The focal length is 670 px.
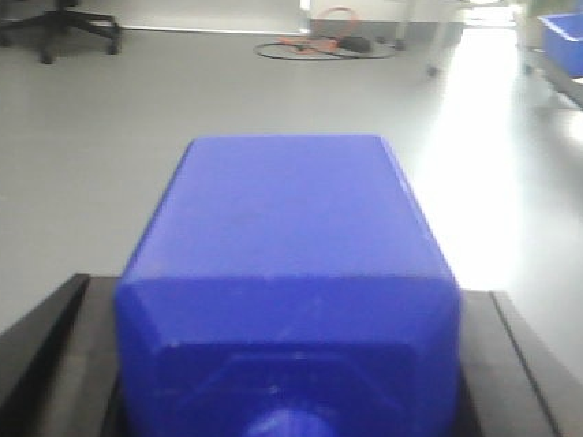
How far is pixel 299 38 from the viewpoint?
348.9 cm

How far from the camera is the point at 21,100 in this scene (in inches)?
105.64

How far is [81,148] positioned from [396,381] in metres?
2.405

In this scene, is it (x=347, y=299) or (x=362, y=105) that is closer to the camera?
(x=347, y=299)

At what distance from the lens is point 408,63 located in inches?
126.18

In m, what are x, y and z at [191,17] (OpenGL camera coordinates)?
(-0.530, 1.072, -3.521)

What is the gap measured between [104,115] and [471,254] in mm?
1499

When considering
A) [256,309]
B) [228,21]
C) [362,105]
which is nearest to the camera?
[256,309]

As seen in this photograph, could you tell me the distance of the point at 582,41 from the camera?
2.293m

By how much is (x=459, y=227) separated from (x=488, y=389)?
6.506 feet

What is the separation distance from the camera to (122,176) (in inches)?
86.56

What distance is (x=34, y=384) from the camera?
0.283 feet

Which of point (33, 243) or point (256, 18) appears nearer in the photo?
point (33, 243)

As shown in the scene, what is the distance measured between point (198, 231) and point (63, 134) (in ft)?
8.218

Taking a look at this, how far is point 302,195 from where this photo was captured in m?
0.106

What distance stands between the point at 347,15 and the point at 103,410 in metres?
3.606

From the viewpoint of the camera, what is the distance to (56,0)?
328.8cm

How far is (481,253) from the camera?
1908mm

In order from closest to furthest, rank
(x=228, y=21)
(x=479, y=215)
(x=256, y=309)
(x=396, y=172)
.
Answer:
1. (x=256, y=309)
2. (x=396, y=172)
3. (x=479, y=215)
4. (x=228, y=21)

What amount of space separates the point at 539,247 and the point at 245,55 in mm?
1829

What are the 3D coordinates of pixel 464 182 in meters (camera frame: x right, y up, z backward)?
(0.571, 0.121, -2.247)

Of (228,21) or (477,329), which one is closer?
(477,329)

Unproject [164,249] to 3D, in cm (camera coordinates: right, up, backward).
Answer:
(-1.7, -0.4, -9.2)
